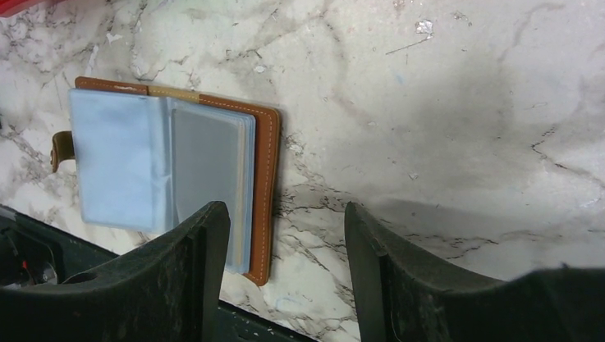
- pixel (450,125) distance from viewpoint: 0.140 m
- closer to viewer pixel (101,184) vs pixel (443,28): pixel (443,28)
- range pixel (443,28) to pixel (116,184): 0.215 m
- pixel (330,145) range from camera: 0.170 m
